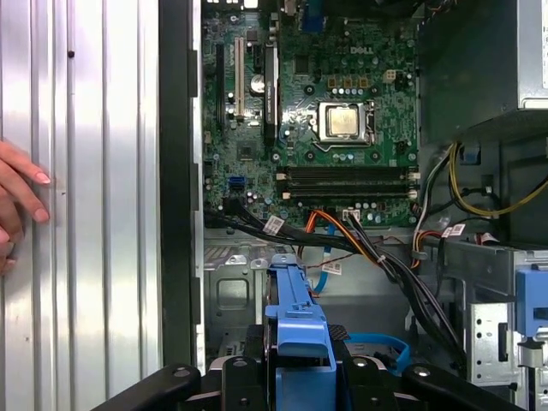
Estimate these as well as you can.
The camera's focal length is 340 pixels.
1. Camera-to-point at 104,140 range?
391 millimeters
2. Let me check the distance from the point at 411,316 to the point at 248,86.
299 millimeters
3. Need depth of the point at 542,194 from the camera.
340 millimeters
